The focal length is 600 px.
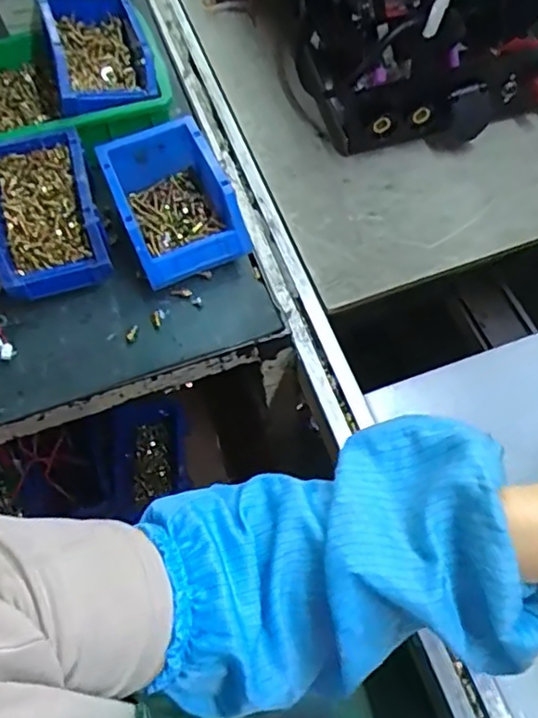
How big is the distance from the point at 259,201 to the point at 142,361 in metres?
0.250

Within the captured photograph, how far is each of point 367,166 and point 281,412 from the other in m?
0.409

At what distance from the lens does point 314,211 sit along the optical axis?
0.669m

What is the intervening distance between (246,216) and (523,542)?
473mm

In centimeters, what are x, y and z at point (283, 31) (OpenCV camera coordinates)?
(2.0, -45.0, 80.5)

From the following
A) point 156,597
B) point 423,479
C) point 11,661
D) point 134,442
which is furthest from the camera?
point 134,442

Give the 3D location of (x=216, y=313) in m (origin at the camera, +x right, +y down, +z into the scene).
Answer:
(-0.052, -0.046, 0.596)

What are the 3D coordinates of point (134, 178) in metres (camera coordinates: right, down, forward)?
(-0.149, -0.199, 0.657)

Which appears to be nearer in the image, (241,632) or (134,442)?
(241,632)

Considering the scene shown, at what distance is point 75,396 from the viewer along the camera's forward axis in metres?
0.553

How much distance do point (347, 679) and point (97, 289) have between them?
16.73 inches

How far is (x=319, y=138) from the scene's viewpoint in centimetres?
72.9

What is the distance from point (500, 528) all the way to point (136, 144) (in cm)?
52.2

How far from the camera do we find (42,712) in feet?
0.730

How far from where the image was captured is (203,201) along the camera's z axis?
0.624 metres

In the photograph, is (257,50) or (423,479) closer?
(423,479)

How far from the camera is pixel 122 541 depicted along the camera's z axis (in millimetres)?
297

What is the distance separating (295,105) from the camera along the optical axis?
75.0 cm

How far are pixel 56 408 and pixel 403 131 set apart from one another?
48.3 cm

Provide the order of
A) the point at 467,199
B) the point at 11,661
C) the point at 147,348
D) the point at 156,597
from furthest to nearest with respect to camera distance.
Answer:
1. the point at 467,199
2. the point at 147,348
3. the point at 156,597
4. the point at 11,661

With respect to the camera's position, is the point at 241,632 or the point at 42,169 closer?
the point at 241,632

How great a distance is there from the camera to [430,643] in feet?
1.526

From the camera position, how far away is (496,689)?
1.498 ft
